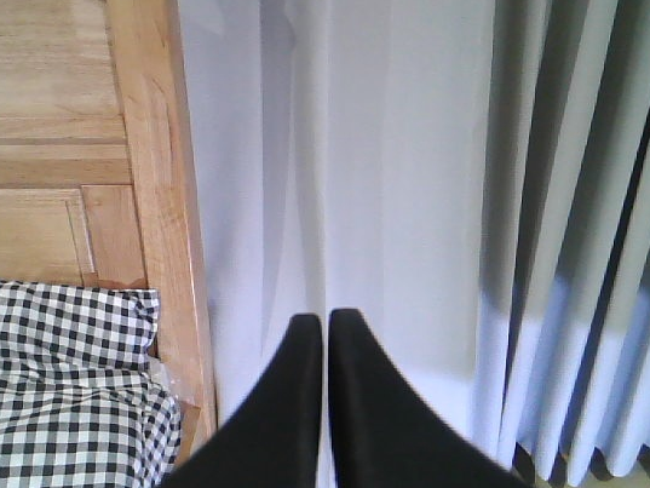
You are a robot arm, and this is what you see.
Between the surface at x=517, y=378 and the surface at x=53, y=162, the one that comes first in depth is the surface at x=53, y=162.
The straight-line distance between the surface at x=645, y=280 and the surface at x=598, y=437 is 36.9 cm.
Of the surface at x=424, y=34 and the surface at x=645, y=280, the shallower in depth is the surface at x=424, y=34.
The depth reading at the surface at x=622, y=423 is 118.9 cm.
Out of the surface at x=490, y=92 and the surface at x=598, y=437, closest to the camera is the surface at x=490, y=92.
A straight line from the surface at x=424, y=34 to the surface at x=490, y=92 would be 15.0 cm long.
